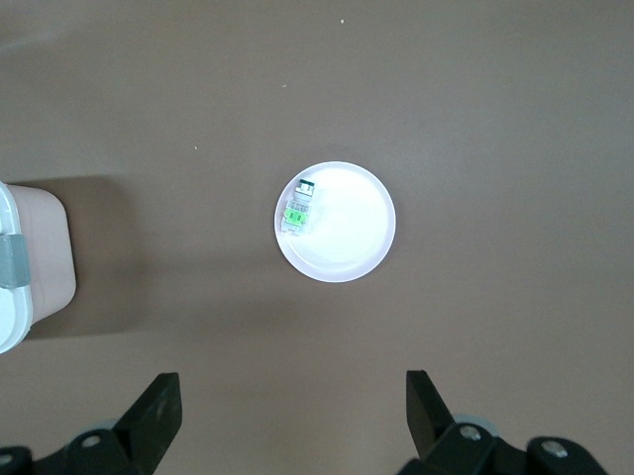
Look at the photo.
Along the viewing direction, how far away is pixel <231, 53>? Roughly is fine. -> 58 cm, roughly.
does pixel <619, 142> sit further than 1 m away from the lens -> no
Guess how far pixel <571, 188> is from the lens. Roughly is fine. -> Its depth is about 59 cm.
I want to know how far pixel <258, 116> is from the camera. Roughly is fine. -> 59 cm or so.
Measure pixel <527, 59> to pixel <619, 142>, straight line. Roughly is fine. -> It's about 19 cm.
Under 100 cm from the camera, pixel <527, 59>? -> yes
